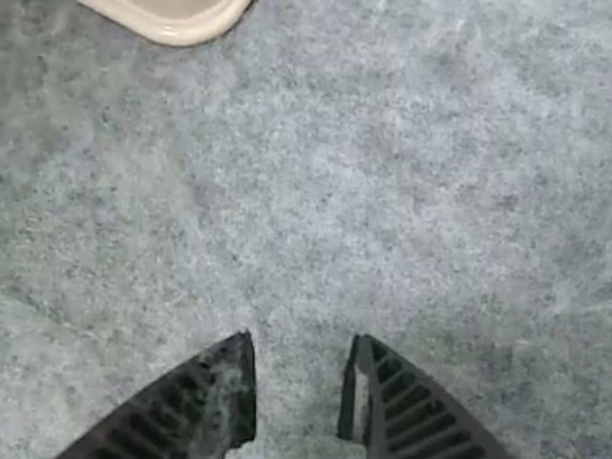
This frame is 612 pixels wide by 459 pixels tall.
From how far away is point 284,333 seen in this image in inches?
6.51

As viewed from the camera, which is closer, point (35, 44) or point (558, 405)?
point (558, 405)

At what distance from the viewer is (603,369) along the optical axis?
0.162 meters

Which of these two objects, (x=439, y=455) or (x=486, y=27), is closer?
(x=439, y=455)

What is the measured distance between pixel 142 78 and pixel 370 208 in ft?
0.230

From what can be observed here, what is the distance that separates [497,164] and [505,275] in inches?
1.19

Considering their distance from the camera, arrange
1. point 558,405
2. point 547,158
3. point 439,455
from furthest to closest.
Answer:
point 547,158
point 558,405
point 439,455

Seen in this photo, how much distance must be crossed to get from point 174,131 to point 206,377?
8.6cm

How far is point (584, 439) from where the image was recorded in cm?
15.7

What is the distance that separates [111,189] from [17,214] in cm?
2.3

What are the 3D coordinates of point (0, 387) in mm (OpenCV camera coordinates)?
(-69, 36, 159)

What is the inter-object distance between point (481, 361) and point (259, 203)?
66 mm

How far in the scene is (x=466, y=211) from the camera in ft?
0.582

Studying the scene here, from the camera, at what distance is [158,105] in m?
0.186

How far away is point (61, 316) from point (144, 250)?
2.4 cm

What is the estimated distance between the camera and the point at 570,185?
180 mm

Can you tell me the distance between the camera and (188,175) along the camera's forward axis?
179 millimetres

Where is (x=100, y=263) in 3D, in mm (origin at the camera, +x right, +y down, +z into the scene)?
(-50, 8, 170)

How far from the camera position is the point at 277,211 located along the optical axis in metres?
0.177

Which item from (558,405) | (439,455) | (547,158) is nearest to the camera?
(439,455)

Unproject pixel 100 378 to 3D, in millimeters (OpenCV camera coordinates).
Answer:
(-47, 34, 160)

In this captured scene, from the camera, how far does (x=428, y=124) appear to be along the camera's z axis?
0.612ft

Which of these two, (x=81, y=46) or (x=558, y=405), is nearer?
(x=558, y=405)
